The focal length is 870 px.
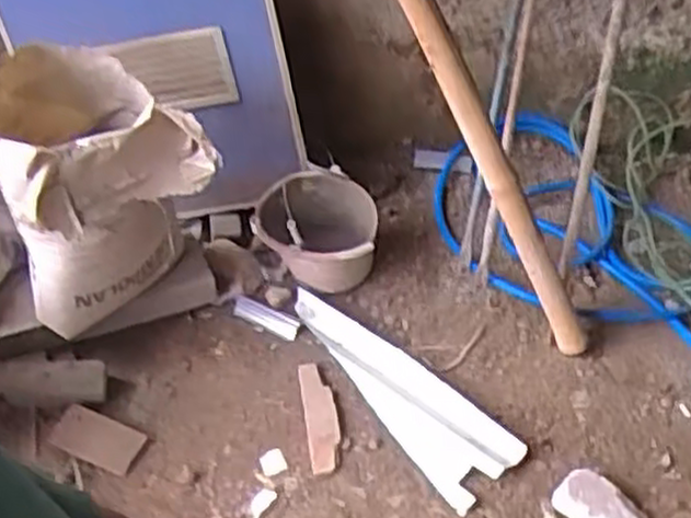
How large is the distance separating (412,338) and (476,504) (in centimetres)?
41.6

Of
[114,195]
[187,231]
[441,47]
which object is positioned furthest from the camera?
[187,231]

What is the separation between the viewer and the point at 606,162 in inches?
85.04

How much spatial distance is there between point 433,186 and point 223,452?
78.9 centimetres

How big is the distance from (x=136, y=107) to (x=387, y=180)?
2.344 ft

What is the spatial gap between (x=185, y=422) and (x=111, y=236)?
398 mm

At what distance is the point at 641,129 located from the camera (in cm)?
208.9

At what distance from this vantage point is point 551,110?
207.2 cm

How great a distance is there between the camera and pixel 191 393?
1.790m

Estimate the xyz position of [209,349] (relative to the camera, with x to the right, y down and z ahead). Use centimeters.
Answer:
(-29.1, 19.5, 186.9)

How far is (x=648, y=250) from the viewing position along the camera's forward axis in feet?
6.492

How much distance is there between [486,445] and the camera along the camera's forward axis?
161.0 cm

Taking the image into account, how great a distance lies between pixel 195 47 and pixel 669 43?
3.622 feet

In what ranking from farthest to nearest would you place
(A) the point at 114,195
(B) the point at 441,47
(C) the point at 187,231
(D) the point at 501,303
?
(C) the point at 187,231 → (D) the point at 501,303 → (A) the point at 114,195 → (B) the point at 441,47

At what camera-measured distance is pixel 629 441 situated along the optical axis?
1632mm

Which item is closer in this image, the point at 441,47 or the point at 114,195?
the point at 441,47

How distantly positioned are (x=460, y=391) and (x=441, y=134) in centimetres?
70.0

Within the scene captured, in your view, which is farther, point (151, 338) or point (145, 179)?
point (151, 338)

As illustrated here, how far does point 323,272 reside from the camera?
6.118ft

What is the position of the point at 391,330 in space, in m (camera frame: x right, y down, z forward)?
(0.100, 0.155, 1.900)

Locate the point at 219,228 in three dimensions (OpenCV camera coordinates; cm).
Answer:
(-30.1, -7.3, 207.9)

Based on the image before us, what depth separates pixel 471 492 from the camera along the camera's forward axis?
1.573 metres

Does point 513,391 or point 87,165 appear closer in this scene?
point 87,165
